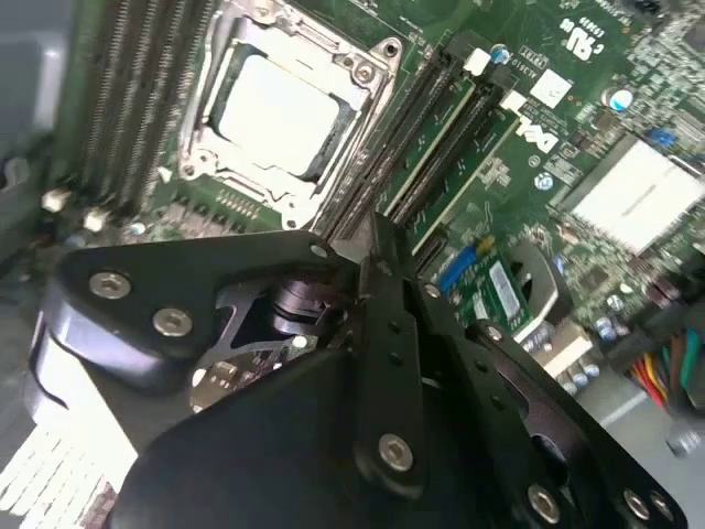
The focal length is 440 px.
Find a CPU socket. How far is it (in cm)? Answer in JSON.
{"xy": [290, 98], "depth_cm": 18.5}
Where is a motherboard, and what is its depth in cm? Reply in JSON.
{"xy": [530, 129], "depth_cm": 19.4}
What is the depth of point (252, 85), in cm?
18.3
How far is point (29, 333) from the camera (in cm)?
21.2
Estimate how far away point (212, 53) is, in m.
0.18
